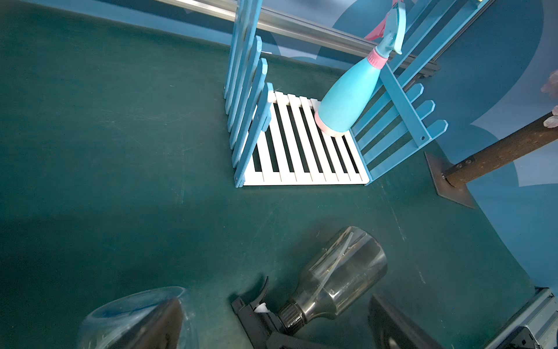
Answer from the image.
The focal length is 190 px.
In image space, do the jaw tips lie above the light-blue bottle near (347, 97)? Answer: No.
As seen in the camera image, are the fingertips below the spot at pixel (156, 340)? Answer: No.
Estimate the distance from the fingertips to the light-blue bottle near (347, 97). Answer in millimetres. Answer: 362 mm, roughly.
